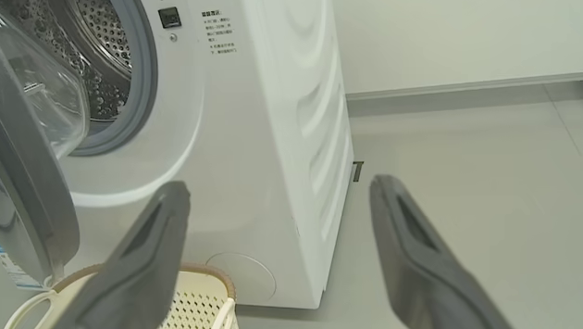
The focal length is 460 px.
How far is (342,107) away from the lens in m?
0.840

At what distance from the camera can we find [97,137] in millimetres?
591

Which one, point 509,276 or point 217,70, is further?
point 509,276

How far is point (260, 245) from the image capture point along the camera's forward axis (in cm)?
60.6

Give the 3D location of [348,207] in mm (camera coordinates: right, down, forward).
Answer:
(108, 80, 868)

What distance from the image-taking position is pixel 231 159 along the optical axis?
53.6 cm

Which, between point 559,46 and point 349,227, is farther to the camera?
point 559,46

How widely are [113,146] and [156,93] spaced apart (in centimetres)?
11.7

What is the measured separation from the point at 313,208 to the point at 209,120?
20.9cm

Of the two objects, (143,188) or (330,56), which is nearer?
(143,188)

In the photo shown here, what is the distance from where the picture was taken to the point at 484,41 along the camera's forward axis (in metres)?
0.989

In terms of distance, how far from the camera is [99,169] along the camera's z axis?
0.623 metres

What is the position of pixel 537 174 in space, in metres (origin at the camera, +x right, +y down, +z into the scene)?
(0.449, 0.019, 0.839)

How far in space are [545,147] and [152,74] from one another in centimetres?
76.8

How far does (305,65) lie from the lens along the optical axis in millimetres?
611

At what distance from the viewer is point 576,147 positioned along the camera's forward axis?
881mm

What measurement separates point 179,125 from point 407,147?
601 mm

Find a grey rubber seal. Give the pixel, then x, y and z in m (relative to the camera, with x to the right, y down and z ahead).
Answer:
(142,88), at (-0.174, -0.089, 0.526)

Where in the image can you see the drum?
(93, 18)
